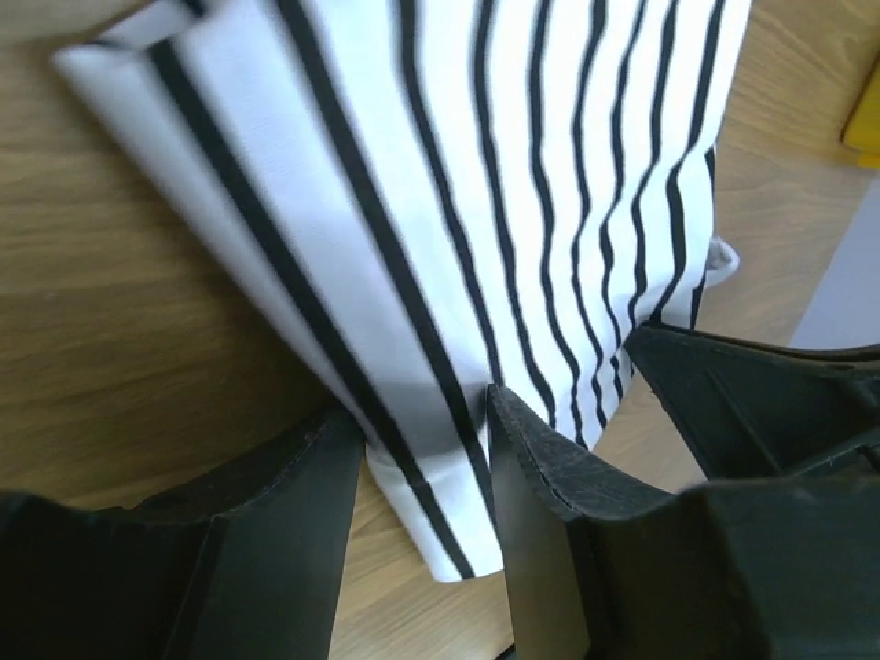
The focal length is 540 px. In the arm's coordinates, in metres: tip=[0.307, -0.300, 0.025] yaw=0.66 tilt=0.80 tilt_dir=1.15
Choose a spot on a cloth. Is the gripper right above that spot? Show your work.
Cloth: pixel (454, 193)
Going straight down, the gripper lands at: (422, 396)
Error right in the picture ≈ 0.012 m
Error up in the picture ≈ 0.054 m
Picture right, in the arm's axes = (cos(yaw), sin(yaw)) = (cos(0.66), sin(0.66)) = (0.790, 0.613)
Picture up, in the arm's axes = (-sin(yaw), cos(yaw)) = (-0.613, 0.790)
Move = error right × picture right + error up × picture up = 0.012 × (0.790, 0.613) + 0.054 × (-0.613, 0.790) = (-0.024, 0.050) m
New position = tip + move = (0.307, -0.300) + (-0.024, 0.050) = (0.283, -0.250) m
Length of the move = √((-0.024)² + 0.050²) = 0.055 m
Lined up (within 0.02 m)? 0.055 ≥ 0.02, so no
